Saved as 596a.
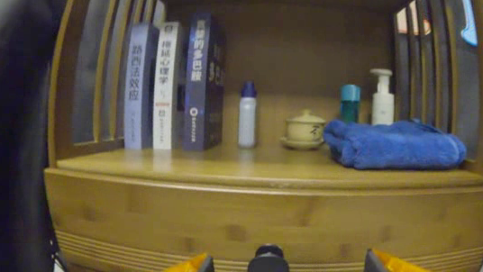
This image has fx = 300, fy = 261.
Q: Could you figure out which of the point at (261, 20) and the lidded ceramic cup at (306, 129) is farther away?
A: point at (261, 20)
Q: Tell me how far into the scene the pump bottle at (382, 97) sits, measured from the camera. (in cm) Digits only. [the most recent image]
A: 50.4
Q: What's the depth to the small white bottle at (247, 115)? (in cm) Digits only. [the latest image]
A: 51.7
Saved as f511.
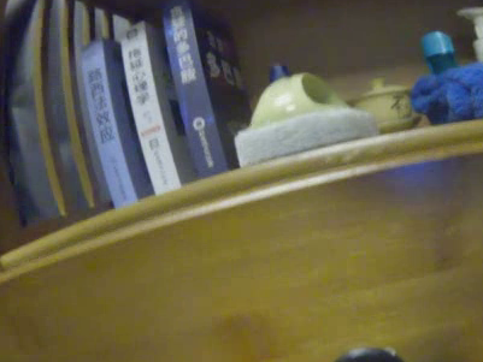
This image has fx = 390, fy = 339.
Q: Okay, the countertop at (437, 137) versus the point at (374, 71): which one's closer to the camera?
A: countertop at (437, 137)
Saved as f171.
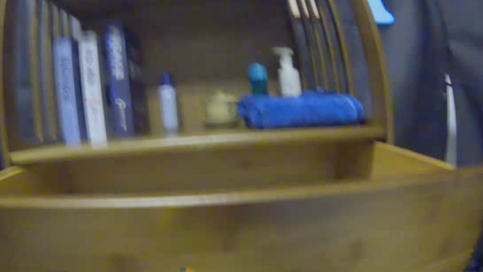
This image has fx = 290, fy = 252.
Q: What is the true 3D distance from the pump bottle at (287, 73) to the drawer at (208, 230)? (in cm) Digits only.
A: 52.4
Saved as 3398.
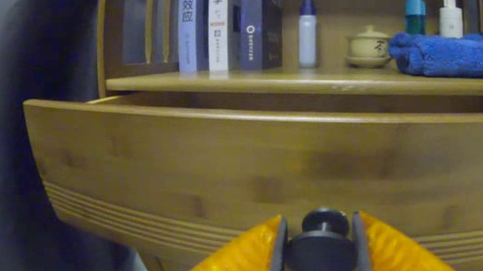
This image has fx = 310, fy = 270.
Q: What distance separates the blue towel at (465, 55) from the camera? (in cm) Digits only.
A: 24.4
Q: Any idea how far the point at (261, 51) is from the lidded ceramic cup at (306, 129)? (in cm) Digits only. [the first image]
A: 23.5
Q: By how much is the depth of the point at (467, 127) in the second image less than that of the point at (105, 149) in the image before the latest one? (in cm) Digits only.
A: 14.4
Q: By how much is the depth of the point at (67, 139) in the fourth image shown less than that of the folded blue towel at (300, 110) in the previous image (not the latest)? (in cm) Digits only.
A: 17.8
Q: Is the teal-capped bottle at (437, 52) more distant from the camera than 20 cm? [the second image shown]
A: Yep.
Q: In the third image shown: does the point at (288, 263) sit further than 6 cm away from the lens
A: Yep.
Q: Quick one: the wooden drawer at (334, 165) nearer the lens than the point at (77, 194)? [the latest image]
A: Yep.
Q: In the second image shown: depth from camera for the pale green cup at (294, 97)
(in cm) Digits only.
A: 21.6
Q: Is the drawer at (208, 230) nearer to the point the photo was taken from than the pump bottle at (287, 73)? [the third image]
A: Yep.
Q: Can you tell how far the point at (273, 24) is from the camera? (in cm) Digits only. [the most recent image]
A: 48.4
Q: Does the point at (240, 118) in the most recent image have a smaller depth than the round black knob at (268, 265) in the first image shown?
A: Yep.
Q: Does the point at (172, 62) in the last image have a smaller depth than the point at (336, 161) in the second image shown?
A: Nope.
